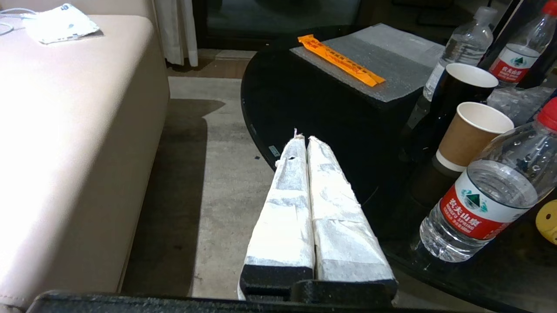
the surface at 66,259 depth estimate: 362 mm.
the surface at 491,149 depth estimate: 267 mm.
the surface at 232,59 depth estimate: 1570 mm.
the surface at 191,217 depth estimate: 842 mm.
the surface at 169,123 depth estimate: 1140 mm.
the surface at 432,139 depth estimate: 531 mm.
